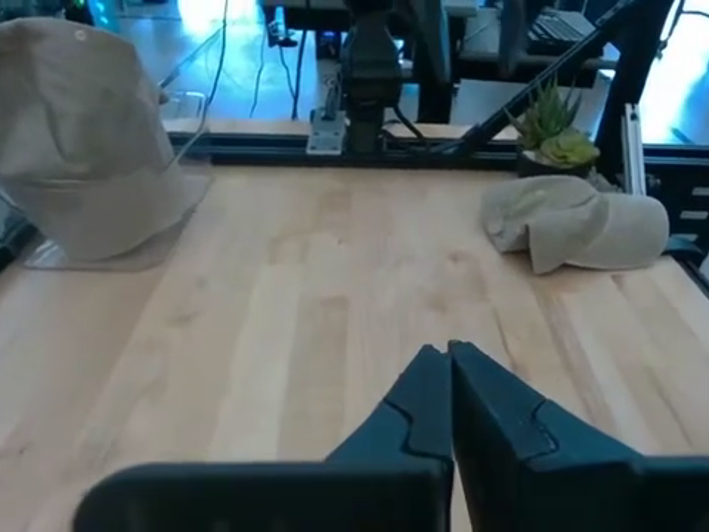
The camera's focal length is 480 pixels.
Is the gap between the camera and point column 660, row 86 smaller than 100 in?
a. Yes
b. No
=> b. No
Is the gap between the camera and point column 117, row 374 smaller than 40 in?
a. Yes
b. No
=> a. Yes
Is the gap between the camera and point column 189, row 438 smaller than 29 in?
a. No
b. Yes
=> b. Yes
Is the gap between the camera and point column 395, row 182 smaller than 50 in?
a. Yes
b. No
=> a. Yes
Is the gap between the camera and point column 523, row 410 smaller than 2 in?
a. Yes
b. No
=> b. No
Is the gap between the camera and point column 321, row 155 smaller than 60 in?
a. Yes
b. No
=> a. Yes
